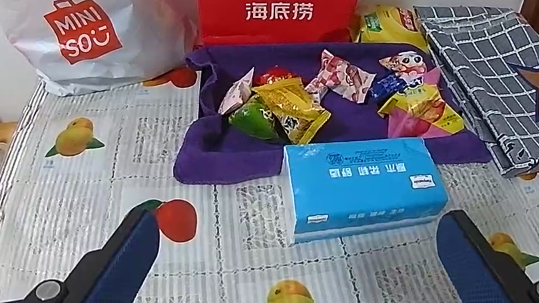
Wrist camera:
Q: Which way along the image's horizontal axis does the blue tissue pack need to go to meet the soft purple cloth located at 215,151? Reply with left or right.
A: left
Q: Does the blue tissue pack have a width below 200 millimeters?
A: yes
